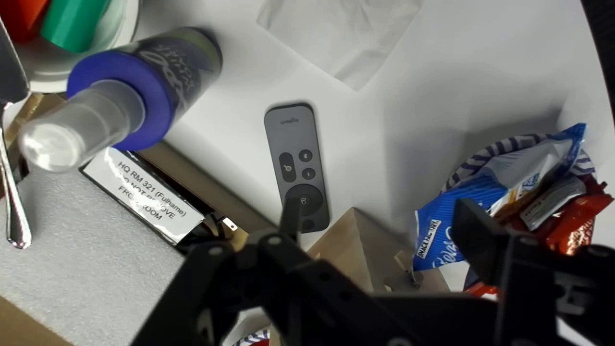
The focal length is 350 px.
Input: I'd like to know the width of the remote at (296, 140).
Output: Roughly 4.6 cm.
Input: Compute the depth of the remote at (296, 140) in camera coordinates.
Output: Roughly 32.8 cm.
